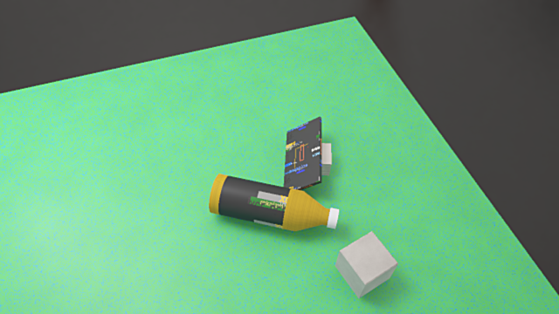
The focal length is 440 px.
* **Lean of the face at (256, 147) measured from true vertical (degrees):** 90
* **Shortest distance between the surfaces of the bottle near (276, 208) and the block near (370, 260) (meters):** 0.040
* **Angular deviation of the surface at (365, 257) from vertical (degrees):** 90
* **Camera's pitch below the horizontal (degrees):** 54
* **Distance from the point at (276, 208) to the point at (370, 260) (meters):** 0.154
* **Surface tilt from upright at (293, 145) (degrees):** 50
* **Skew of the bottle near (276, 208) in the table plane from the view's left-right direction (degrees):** 13
